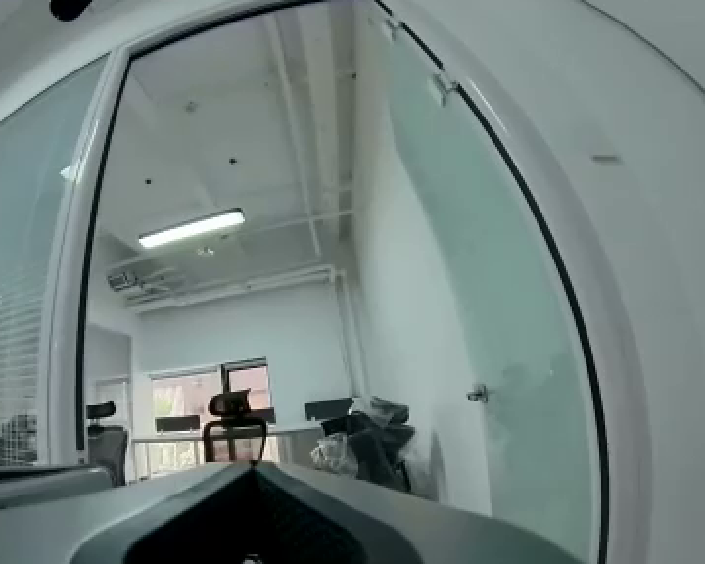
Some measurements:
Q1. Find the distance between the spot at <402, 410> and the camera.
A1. 85.9 inches

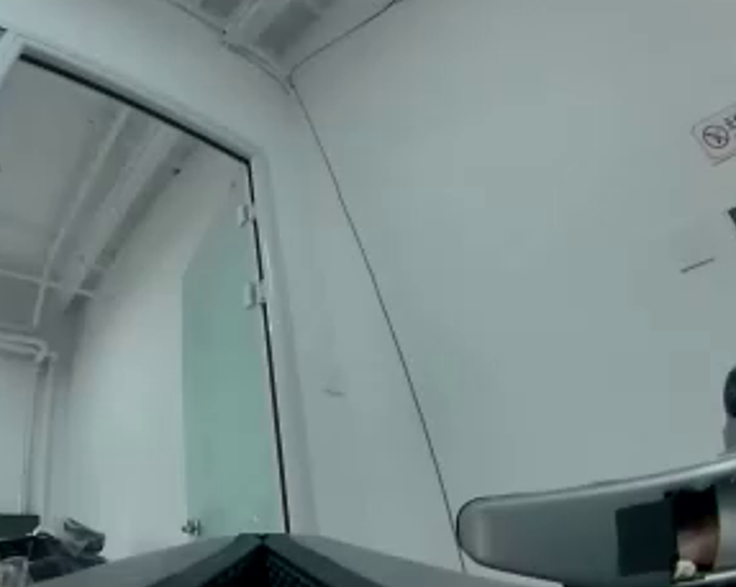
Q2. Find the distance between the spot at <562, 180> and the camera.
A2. 41.5 inches

